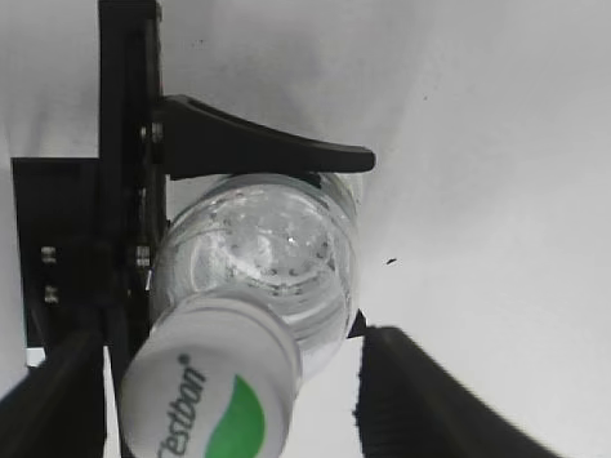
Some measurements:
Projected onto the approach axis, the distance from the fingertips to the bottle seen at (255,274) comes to 43 mm.
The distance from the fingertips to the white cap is 11 mm.
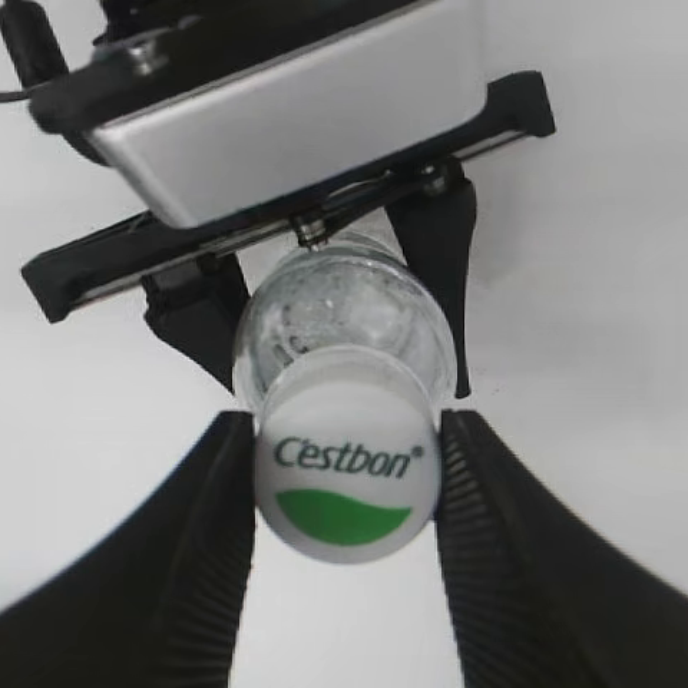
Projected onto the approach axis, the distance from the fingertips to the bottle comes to 10 mm.
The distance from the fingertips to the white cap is 12 mm.
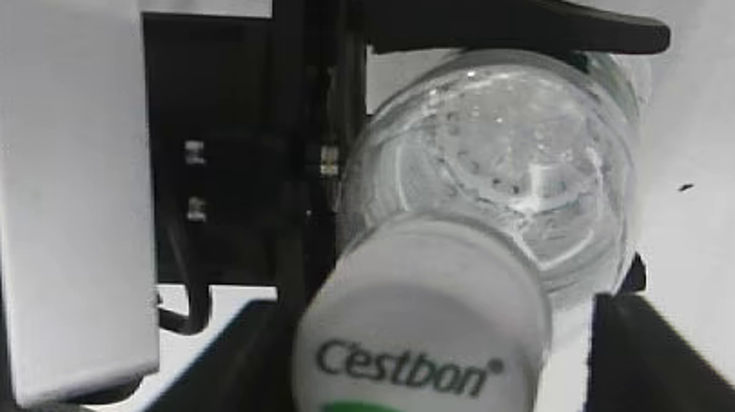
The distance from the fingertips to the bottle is 18 mm.
